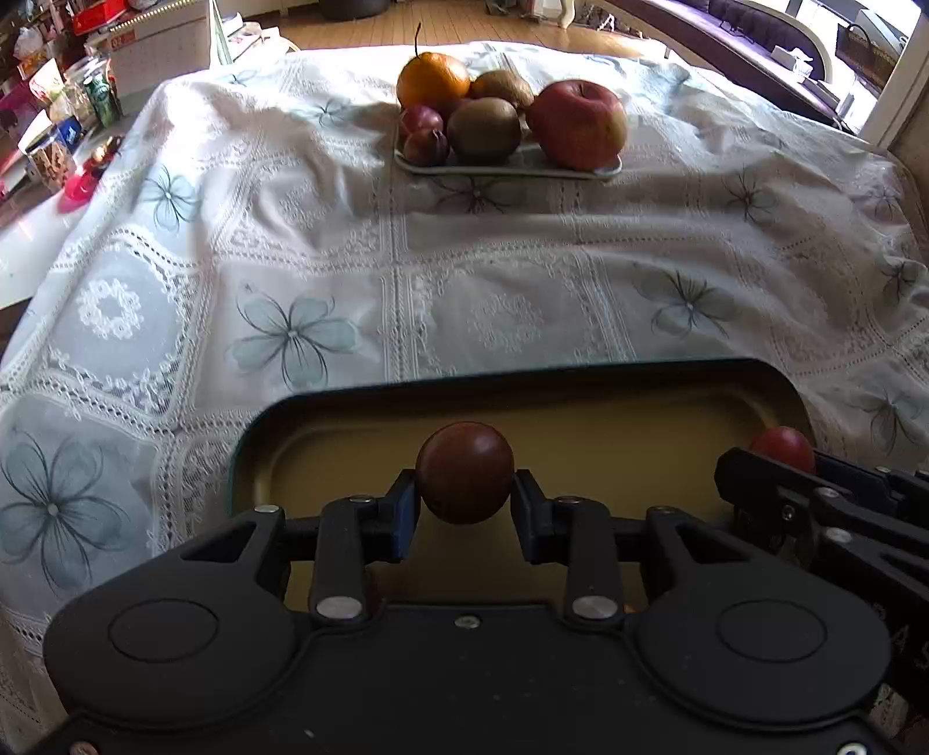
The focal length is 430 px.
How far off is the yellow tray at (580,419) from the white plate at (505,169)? about 20 cm
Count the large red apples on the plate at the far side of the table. One apple
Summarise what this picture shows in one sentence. A black gripper holds a round, dark reddish-brown object above a gold-coloured tray on a flower-patterned tablecloth, with a plate of fruit farther back.
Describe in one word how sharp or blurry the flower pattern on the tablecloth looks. Clear
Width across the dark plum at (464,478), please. about 3 cm
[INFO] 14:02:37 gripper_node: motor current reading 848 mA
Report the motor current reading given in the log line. 848 mA
